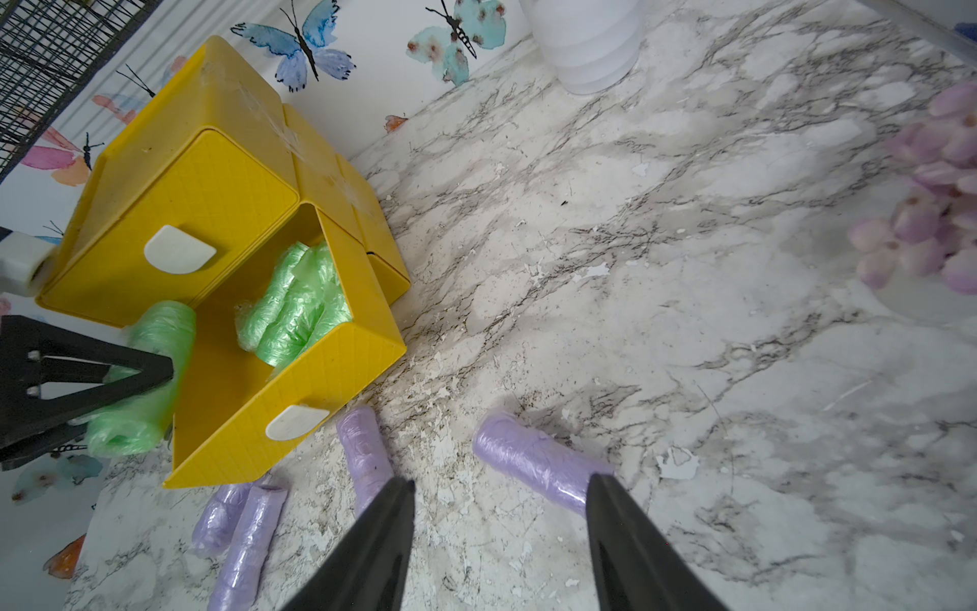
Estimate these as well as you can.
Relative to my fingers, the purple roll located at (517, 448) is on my right.
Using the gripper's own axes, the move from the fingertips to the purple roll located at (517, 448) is 1.8 cm to the right, 11.1 cm down and 11.6 cm forward.
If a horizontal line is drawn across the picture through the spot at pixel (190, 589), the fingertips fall above it.
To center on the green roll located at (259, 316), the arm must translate left.
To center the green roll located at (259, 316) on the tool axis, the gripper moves 21.1 cm to the left and 6.0 cm down.
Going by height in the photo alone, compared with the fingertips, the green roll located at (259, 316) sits higher.
